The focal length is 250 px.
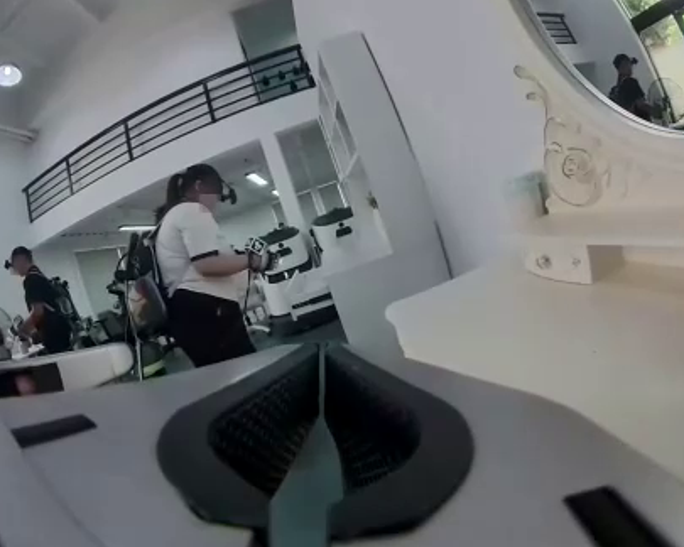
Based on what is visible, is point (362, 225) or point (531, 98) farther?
point (362, 225)

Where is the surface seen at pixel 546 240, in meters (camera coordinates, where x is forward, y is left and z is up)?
(0.370, -0.344, 0.041)

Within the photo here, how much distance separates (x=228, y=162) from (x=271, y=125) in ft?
2.907

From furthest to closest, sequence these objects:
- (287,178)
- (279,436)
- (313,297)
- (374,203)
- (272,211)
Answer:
(272,211)
(287,178)
(374,203)
(313,297)
(279,436)

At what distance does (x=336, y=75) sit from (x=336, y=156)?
2.350 feet

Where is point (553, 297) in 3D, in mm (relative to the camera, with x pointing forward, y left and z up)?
(368, -348, -54)

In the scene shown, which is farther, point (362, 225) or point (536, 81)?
point (362, 225)

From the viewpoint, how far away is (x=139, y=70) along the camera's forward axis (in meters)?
2.616

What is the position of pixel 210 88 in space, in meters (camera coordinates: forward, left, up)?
(2.816, 1.929, 2.622)

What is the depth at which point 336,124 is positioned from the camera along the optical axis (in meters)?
1.291

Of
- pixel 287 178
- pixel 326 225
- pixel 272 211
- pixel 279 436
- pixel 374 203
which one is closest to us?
pixel 279 436

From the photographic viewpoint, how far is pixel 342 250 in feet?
8.188

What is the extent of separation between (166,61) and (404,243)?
4650mm

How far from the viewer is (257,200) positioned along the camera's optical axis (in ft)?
13.767

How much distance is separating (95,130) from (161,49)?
178.8cm

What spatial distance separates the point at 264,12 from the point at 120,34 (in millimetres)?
2614

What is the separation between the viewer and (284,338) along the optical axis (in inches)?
101.85

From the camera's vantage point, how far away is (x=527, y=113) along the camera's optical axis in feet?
1.404

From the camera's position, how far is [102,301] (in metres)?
3.881

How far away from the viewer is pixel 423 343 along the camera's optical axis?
0.426m

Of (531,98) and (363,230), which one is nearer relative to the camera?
(531,98)

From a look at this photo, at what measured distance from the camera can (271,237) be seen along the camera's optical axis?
8.149 feet

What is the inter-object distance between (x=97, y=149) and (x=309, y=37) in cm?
384.0
